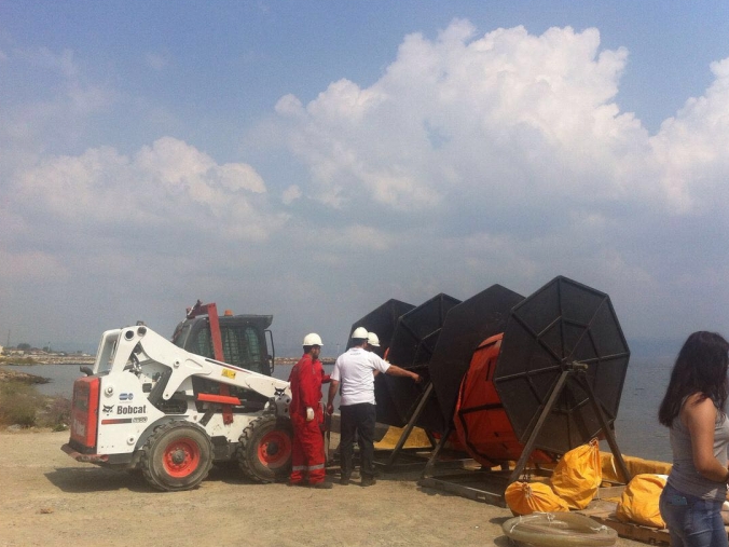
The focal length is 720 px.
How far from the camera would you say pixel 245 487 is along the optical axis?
9923 millimetres

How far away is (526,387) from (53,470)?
760 centimetres

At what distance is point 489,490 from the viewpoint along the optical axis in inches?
378

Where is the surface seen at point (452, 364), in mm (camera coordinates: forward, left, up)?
(10385, -1285, -1327)

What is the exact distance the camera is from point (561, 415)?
31.0 feet

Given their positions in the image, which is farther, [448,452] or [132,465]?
[448,452]

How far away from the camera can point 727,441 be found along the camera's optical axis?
3.56 metres

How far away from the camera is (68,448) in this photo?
997 centimetres

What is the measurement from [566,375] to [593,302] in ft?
4.20

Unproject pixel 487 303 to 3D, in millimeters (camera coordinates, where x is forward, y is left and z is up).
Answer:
(10738, -1866, -460)

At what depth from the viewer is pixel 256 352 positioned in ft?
37.1

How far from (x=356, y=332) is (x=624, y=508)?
426 cm

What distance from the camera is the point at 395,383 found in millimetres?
11784

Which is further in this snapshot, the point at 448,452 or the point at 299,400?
the point at 448,452

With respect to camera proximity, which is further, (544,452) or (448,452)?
(448,452)

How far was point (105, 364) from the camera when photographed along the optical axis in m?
10.6

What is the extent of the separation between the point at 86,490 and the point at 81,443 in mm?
771

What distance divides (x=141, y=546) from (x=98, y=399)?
9.42 ft

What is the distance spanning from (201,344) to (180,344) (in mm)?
328

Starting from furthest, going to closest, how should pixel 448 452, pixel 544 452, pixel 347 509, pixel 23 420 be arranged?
pixel 23 420 → pixel 448 452 → pixel 544 452 → pixel 347 509

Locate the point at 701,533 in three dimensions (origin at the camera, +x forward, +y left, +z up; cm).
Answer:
(336, -162, -125)

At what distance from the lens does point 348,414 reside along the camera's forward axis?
9.89 meters

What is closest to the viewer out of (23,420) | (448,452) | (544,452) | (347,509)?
(347,509)
